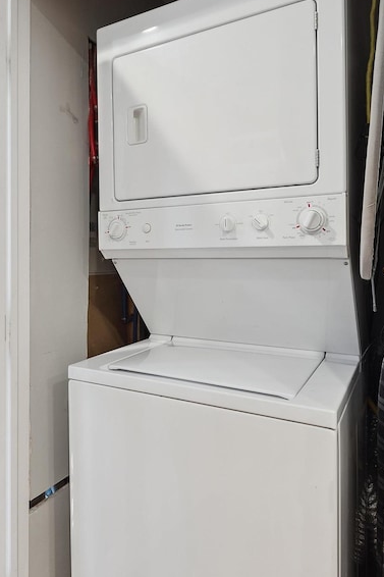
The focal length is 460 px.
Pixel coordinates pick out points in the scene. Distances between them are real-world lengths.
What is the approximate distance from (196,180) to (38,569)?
131cm

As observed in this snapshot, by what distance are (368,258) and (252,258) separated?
32 cm

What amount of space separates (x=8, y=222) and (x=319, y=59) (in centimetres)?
94

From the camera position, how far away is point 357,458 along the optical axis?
4.01 feet

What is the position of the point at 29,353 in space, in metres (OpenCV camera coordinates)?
(-0.51, 0.20, 1.42)

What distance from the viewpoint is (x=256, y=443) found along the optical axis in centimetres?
106

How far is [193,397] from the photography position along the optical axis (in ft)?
3.73

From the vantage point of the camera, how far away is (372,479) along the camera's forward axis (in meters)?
1.25

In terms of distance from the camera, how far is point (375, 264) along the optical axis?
1282 mm

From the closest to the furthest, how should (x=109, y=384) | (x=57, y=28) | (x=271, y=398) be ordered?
(x=271, y=398)
(x=109, y=384)
(x=57, y=28)

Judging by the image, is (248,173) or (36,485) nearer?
(248,173)

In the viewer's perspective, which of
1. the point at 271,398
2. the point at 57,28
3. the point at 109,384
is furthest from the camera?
the point at 57,28

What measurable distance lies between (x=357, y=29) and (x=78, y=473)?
149 centimetres

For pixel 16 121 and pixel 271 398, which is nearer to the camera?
pixel 271 398

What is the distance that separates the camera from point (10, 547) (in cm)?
136

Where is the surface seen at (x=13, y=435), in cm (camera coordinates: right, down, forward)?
(-53, 44, 136)

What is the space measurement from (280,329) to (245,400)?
42 centimetres

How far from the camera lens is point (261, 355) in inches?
57.9

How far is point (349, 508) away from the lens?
3.67 ft

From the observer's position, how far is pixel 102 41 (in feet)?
4.70

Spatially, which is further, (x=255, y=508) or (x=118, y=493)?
(x=118, y=493)

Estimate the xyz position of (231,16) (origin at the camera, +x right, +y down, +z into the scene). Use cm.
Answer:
(10, -72, 123)

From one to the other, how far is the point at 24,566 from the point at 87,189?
1257mm
